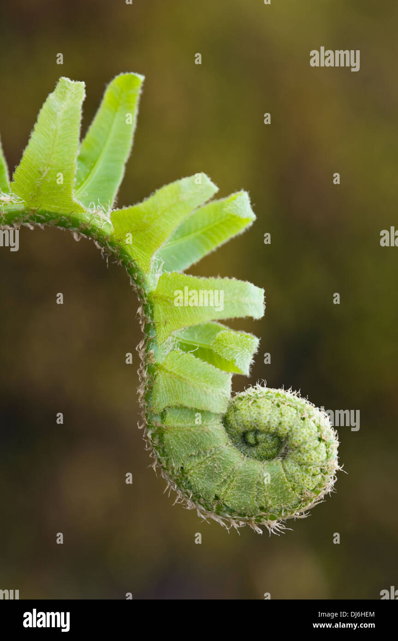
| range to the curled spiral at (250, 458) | 134 millimeters |
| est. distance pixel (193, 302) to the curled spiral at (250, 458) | 22 millimeters |
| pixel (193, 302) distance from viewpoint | 129 millimeters |
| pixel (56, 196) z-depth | 129 millimeters |
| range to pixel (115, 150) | 144 millimeters |
